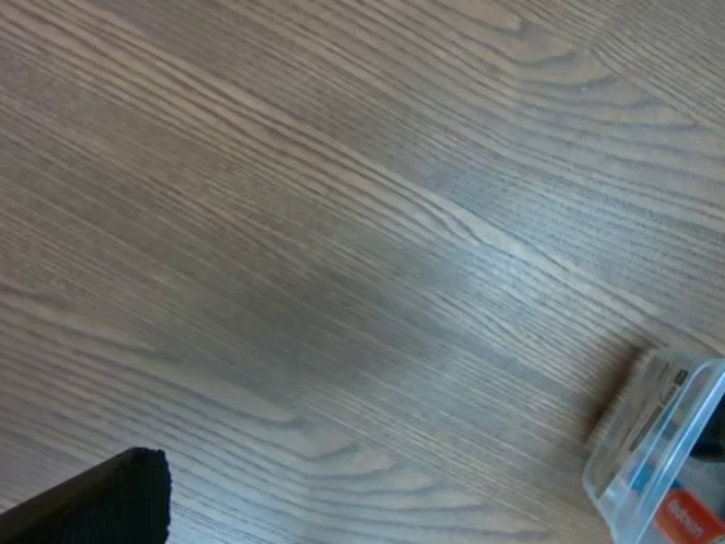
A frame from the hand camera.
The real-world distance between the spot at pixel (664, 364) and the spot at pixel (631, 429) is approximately 5 cm.
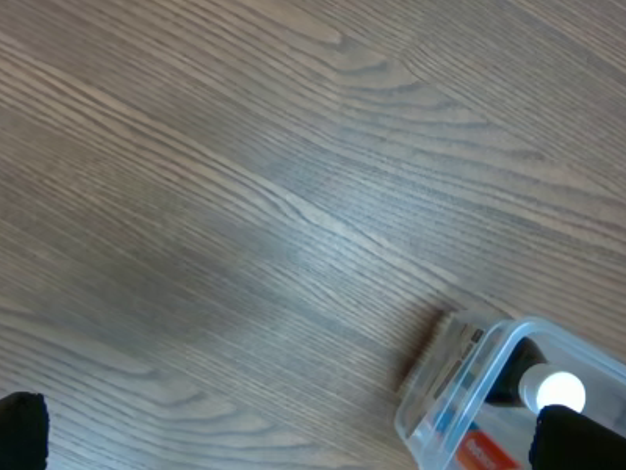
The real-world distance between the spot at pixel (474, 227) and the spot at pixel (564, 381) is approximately 14 cm.
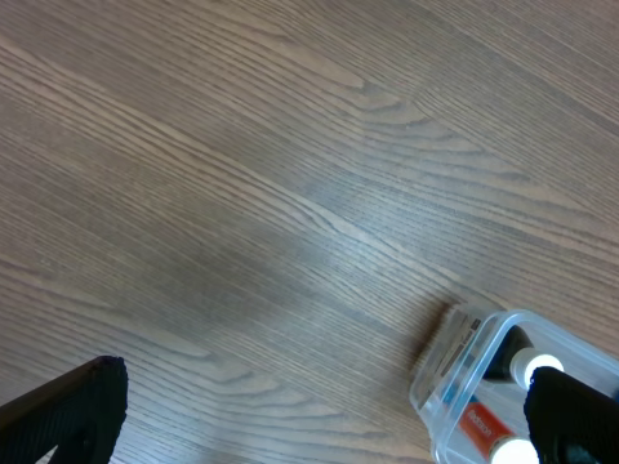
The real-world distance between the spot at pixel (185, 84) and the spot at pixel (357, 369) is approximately 30 cm.
